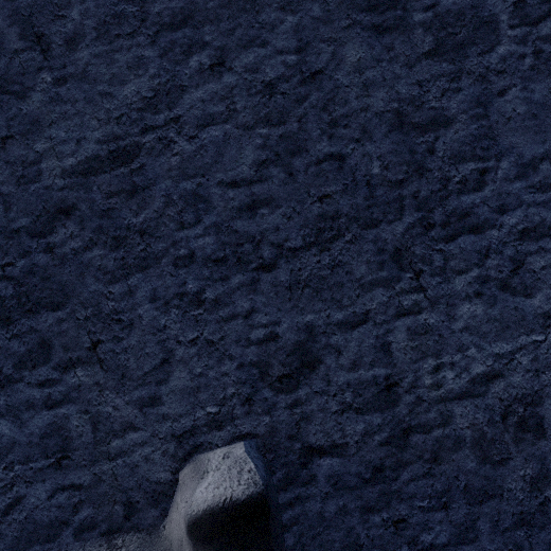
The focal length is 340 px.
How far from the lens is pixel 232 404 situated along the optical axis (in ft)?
6.16

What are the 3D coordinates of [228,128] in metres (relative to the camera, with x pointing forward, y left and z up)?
(2.06, 0.29, 0.88)

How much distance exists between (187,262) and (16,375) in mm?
1165

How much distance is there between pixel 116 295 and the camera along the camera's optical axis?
191 centimetres

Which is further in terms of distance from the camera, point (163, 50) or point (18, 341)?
point (163, 50)

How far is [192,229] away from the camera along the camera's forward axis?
1.98m

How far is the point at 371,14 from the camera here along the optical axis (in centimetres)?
219

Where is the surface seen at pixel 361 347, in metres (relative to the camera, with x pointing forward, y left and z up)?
(1.96, -0.49, -0.41)

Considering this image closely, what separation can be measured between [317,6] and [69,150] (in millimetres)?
1748

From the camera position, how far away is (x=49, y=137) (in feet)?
6.52

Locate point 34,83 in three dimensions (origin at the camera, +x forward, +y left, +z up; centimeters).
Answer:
(202, 147, 116)

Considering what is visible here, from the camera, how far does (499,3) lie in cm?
224

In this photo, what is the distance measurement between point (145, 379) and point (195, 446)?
47cm

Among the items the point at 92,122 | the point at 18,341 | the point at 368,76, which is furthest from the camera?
the point at 368,76

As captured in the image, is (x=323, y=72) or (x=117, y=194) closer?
(x=117, y=194)

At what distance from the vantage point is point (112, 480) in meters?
1.80

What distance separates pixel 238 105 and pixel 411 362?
1.82 meters

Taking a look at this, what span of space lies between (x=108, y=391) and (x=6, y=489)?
0.77m

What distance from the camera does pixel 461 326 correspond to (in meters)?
2.00

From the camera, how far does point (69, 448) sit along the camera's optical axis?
1.80 m

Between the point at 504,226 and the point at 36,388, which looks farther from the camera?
the point at 504,226

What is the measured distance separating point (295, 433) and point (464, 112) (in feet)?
7.04

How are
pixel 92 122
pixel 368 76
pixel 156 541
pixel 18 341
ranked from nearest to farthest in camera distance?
pixel 156 541 < pixel 18 341 < pixel 92 122 < pixel 368 76
